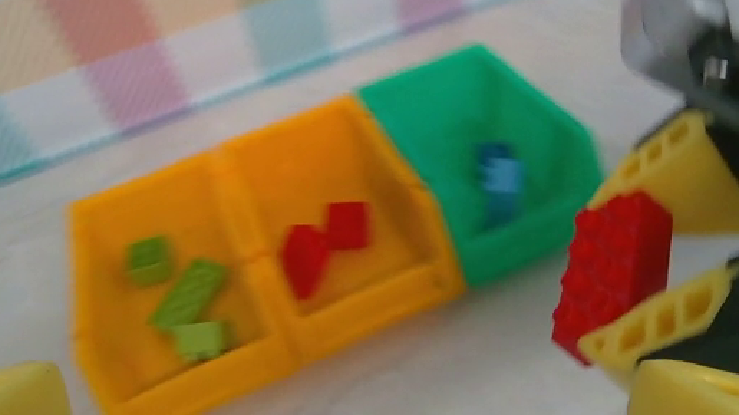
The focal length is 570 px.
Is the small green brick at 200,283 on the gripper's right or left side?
Left.
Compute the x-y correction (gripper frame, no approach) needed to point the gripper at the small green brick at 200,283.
11.0 cm left and 18.9 cm down.
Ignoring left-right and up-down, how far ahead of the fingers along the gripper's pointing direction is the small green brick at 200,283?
About 28.5 cm.
